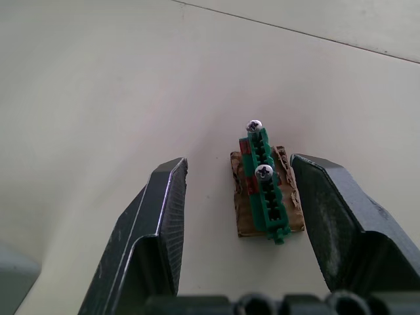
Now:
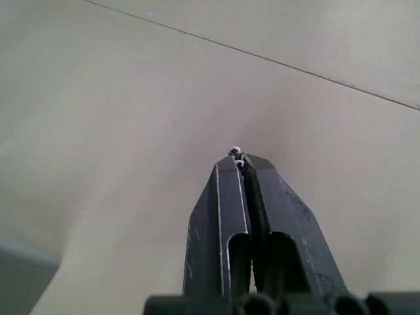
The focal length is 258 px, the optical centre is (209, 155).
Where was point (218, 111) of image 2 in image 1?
[227, 86]
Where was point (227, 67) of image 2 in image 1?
[235, 38]
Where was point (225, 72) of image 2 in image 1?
[233, 43]
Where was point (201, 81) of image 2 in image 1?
[206, 54]
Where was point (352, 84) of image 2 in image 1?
[385, 51]
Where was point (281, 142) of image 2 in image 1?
[305, 118]
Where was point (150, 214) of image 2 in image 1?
hidden
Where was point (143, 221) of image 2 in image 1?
hidden
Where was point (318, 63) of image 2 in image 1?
[342, 30]
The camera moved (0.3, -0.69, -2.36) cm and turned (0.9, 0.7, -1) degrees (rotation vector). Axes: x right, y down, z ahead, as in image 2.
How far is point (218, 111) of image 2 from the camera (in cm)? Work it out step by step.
In image 1: (227, 86)
Lens distortion: small
Corrected for the turn = (227, 86) rotated by (-0.9, -0.7, 1) degrees = (225, 91)
Disparity in y = 91 - 111 = -20 px
Pixels from centre = 91 - 155 = -64 px
Depth = (focal length * move down - pixels from centre * move ahead) / disparity = (258 * (-0.69) - (-64) * (-2.36)) / (-20) = (-178.02 - 151.04) / (-20) = -329.06 / (-20) = 16.5 cm
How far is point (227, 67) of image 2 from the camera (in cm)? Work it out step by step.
In image 1: (235, 38)
Lens distortion: small
Corrected for the turn = (235, 38) rotated by (-0.9, -0.7, 1) degrees = (234, 43)
Disparity in y = 43 - 67 = -24 px
Pixels from centre = 43 - 155 = -112 px
Depth = (focal length * move down - pixels from centre * move ahead) / disparity = (258 * (-0.69) - (-112) * (-2.36)) / (-24) = (-178.02 - 264.32) / (-24) = -442.34 / (-24) = 18.4 cm
